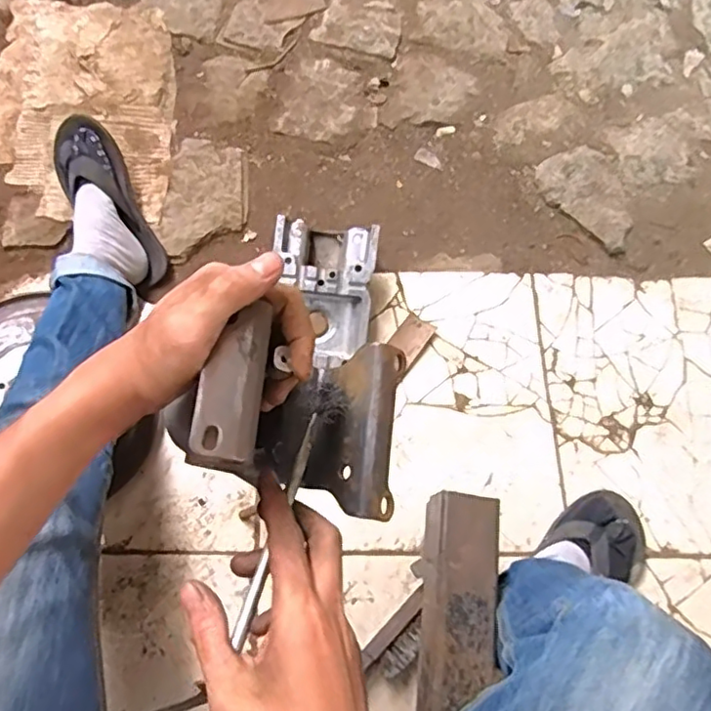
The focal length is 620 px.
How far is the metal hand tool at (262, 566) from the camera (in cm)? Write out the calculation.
Edge pixels: (317, 413), (235, 650)
Actual size parallel to the image plane ≈ 14.2 cm
Size in the image = √((317 - 235)² + (650 - 413)²) = 251 px
Distance from the camera = focal length · actual size / size in the image = 620 · 14.2 / 251 = 35.1 cm
